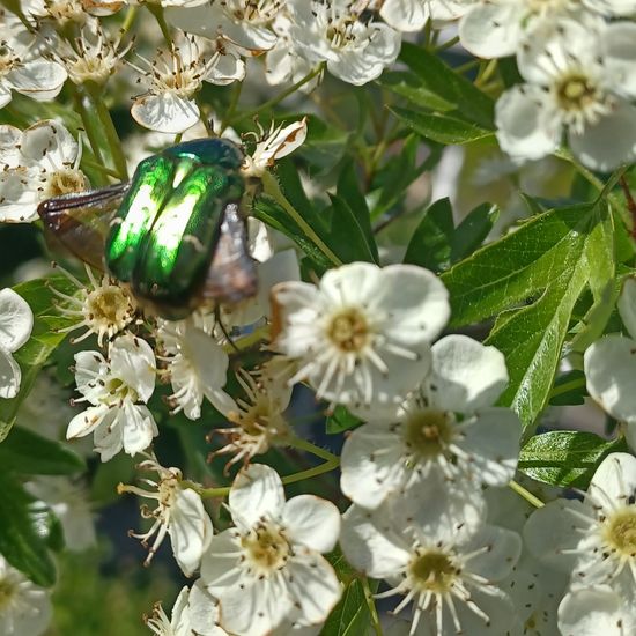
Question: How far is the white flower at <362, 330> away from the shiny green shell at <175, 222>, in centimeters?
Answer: ~1.9 cm

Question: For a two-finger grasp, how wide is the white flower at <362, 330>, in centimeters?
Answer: ~1.4 cm

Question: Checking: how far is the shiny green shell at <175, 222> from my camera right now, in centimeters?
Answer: ~13.6 cm

